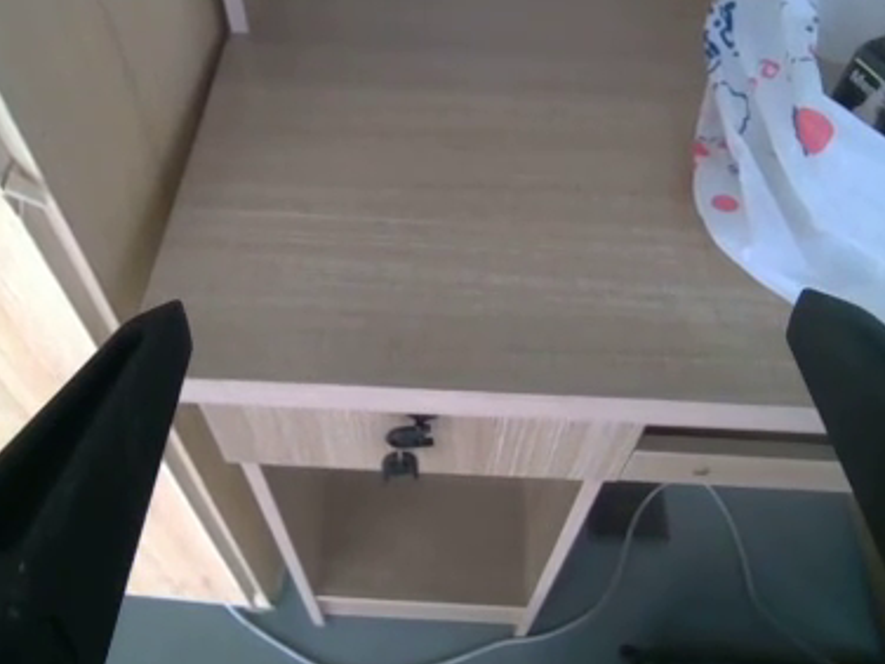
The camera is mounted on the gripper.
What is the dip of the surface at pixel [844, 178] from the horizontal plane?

~81°

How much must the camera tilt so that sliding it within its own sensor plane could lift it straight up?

~55°

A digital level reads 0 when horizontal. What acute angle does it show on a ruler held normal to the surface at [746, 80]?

~15°

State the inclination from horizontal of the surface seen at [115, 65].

~89°

